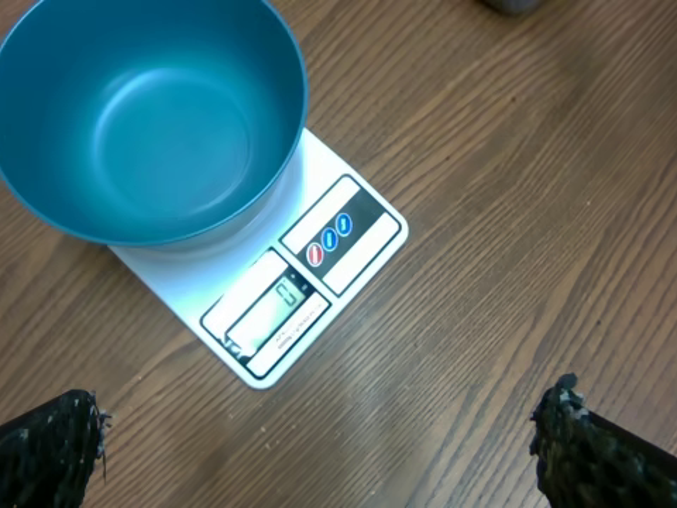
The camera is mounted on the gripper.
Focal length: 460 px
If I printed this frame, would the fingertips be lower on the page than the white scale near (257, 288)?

Yes.

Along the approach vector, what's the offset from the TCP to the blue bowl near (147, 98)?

Estimated 249 mm.

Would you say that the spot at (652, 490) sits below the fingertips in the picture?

Yes.

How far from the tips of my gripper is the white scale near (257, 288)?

roughly 208 mm

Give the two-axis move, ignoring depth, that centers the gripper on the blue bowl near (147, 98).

About 117 mm to the left and 32 mm up.

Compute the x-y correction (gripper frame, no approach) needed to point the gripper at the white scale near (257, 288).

The in-plane displacement from the gripper axis to the white scale near (257, 288) amounts to 43 mm to the left and 79 mm down.

